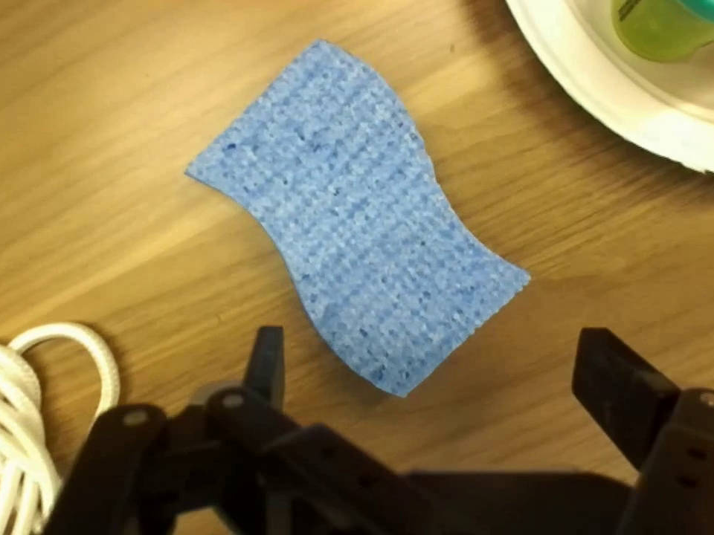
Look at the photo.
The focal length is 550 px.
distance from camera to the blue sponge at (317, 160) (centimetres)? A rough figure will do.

18

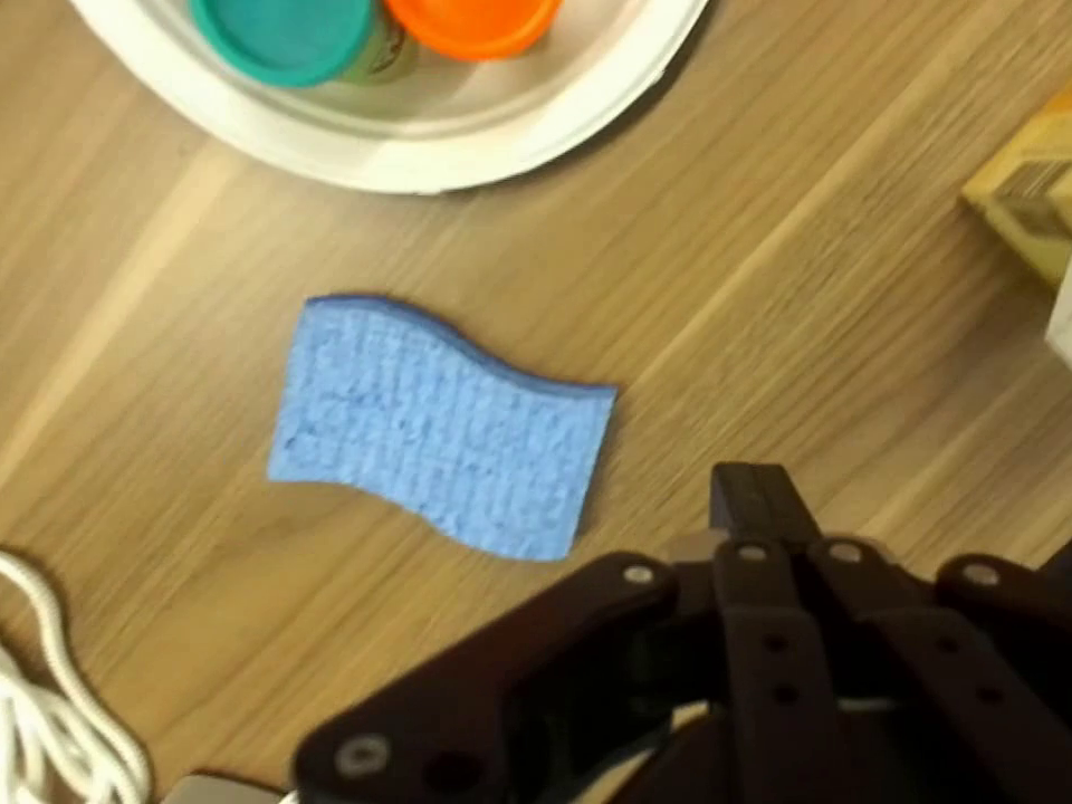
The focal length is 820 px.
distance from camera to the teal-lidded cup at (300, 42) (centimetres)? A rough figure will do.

22

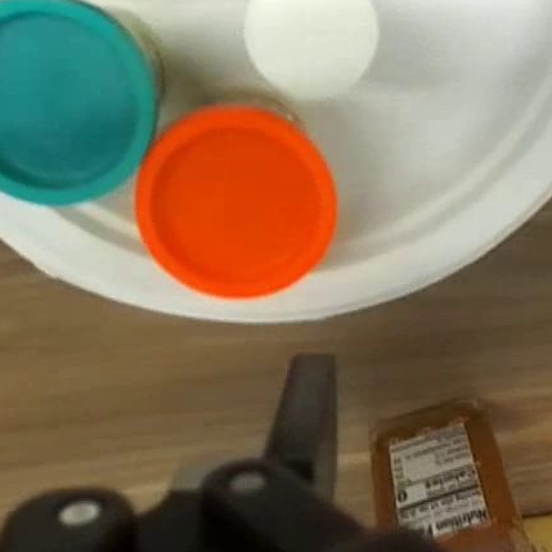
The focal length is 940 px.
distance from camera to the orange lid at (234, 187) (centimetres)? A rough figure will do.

24

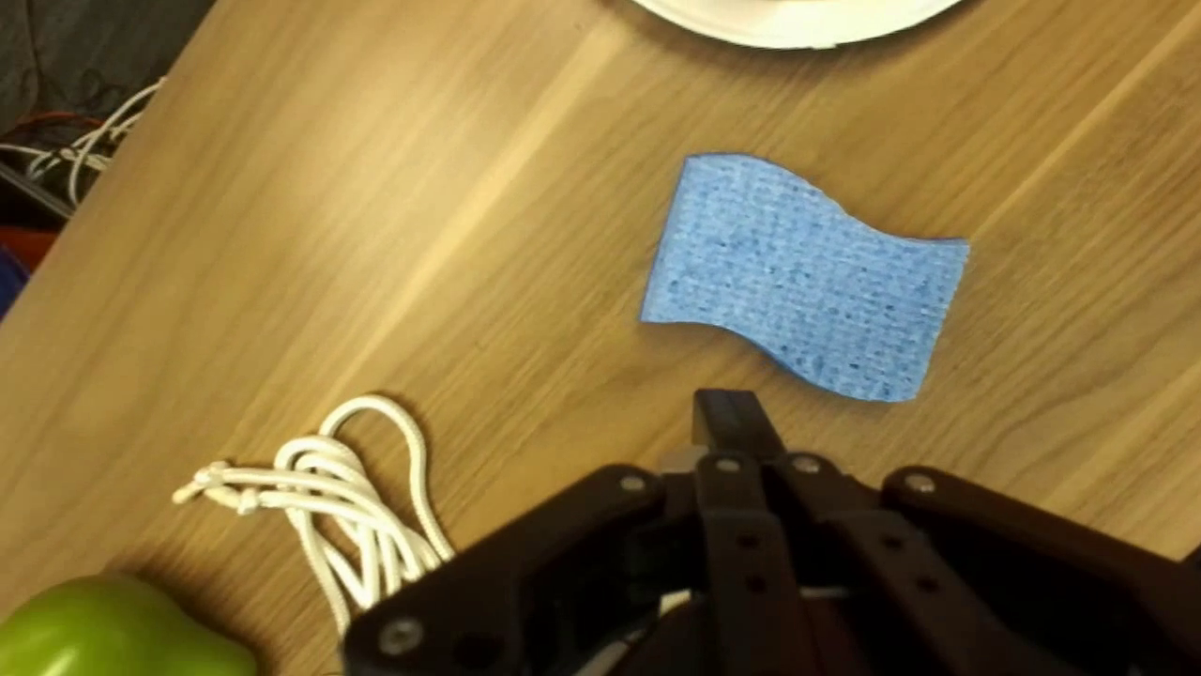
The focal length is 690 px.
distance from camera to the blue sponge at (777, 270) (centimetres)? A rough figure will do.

26

